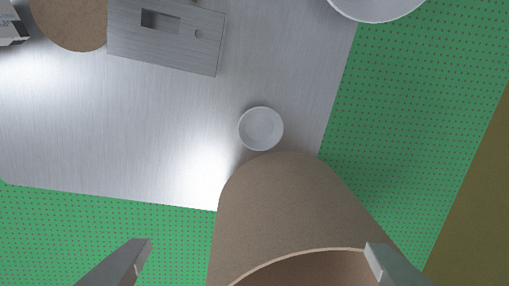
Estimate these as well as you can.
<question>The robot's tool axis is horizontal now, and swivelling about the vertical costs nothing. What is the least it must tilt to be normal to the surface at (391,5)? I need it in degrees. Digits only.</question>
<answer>32</answer>
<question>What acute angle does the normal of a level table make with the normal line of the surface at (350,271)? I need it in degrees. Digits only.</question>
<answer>90</answer>
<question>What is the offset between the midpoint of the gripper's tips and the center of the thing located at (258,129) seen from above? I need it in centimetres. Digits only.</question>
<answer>2.0</answer>
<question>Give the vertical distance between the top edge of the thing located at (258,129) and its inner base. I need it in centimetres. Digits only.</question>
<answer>1.3</answer>
